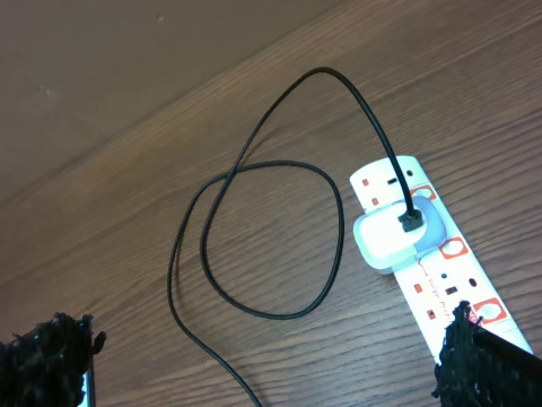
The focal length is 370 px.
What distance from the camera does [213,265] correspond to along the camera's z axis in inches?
16.57

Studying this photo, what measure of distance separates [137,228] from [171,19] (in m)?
0.271

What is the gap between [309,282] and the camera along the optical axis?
368mm

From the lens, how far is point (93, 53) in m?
0.464

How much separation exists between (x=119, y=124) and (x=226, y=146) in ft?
0.682

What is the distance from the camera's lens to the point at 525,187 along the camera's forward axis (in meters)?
0.319

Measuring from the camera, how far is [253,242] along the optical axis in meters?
0.411

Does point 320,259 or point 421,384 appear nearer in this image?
point 421,384

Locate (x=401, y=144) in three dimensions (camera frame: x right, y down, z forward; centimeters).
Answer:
(13.6, -6.2, 38.2)

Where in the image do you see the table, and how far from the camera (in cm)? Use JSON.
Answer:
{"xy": [248, 226], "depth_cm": 42.1}

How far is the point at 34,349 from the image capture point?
73mm

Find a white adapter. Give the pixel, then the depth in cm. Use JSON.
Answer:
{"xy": [396, 231], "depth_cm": 29.3}

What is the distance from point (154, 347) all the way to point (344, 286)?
0.749 feet

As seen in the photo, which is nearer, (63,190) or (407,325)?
(407,325)

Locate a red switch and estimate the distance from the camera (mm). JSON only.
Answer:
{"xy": [489, 310], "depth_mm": 278}

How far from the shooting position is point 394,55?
16.70 inches

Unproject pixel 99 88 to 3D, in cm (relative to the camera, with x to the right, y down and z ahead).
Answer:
(-24.0, -16.1, 50.9)

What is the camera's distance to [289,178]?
423 mm

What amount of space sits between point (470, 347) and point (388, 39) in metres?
0.431
